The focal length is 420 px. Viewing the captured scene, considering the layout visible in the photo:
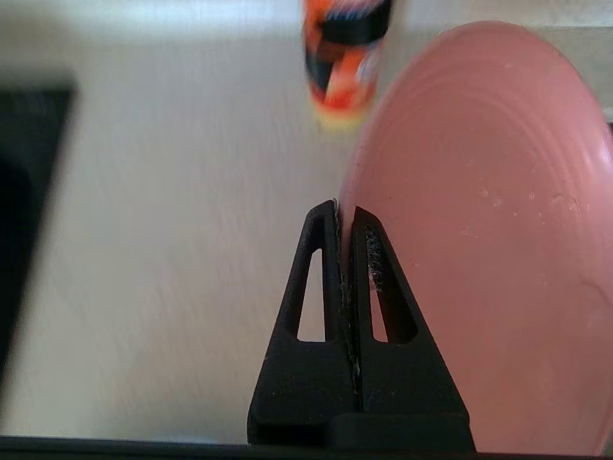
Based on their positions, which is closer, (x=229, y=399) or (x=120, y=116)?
(x=229, y=399)

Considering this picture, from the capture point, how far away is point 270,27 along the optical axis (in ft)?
1.29

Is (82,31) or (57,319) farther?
(82,31)

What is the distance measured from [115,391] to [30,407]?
6.2cm

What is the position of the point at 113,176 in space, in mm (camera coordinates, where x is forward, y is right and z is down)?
(351, -165, -46)

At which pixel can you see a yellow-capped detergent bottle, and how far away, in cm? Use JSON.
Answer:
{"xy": [344, 57], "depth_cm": 27.6}

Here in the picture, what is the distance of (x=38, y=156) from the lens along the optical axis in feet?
1.18

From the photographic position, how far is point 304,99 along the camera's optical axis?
1.211 feet

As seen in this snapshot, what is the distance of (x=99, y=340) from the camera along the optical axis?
30.3cm

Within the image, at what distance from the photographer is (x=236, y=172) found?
1.140 feet

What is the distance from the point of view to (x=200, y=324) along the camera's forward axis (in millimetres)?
305

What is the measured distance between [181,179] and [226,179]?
0.126 ft

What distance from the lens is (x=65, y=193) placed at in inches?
13.63

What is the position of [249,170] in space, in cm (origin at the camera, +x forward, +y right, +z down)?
(34.8, -4.8, -4.9)

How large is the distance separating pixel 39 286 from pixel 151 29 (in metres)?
0.26

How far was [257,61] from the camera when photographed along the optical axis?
1.268ft

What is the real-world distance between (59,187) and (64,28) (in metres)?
0.17

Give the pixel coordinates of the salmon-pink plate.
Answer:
(494, 243)
